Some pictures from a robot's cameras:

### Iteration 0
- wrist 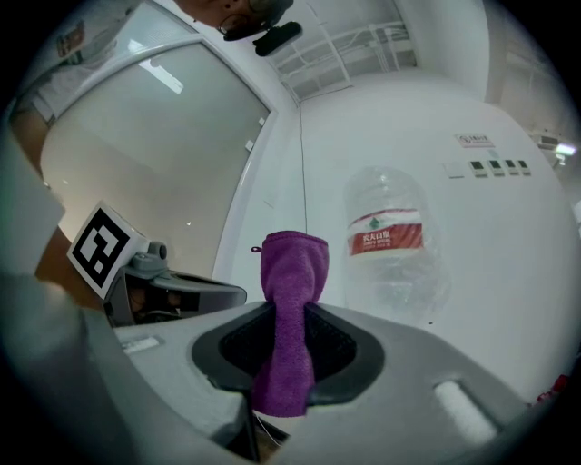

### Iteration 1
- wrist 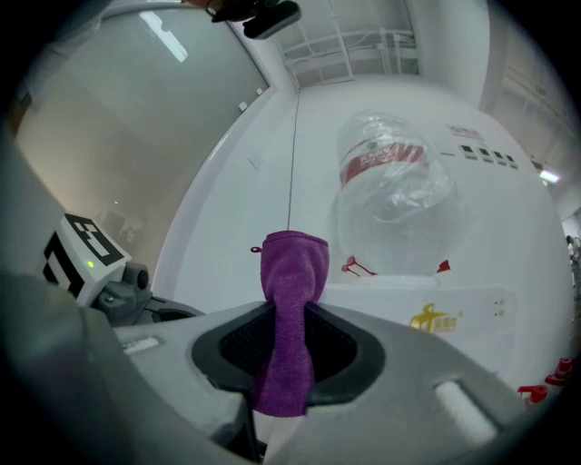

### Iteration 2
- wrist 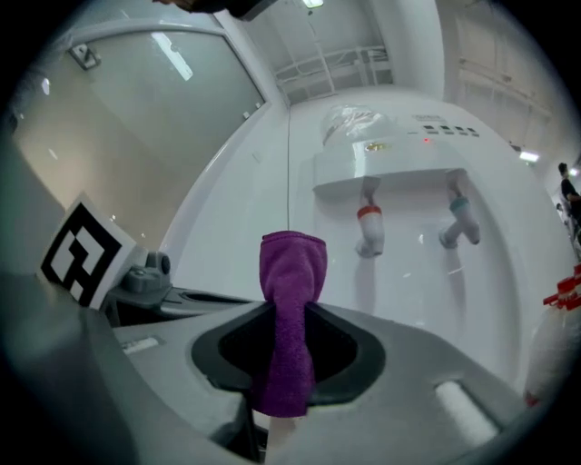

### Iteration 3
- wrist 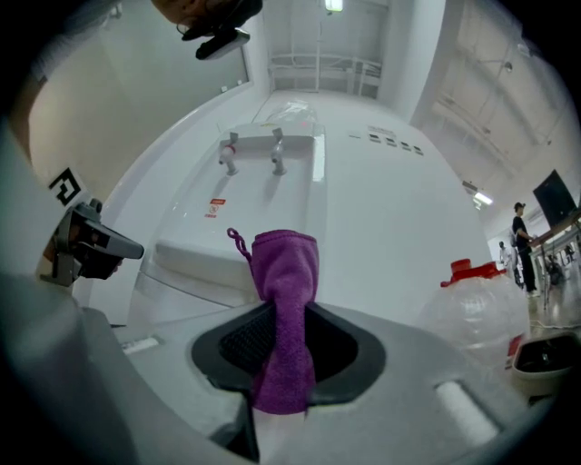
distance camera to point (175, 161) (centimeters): 55.8
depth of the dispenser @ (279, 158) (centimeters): 22.9
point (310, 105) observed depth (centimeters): 52.9
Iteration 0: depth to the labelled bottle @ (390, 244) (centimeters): 26.1
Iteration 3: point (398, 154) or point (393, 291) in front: point (393, 291)
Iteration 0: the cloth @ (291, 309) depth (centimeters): 9.4
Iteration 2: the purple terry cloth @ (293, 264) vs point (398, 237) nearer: purple terry cloth @ (293, 264)
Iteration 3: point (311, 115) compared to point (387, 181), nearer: point (311, 115)
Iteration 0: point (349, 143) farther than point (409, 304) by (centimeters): 55.3
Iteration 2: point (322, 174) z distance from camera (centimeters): 20.0
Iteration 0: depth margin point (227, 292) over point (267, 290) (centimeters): 2.9
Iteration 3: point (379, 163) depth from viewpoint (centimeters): 66.2
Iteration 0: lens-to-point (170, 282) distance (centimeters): 9.8
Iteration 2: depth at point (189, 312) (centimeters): 6.9
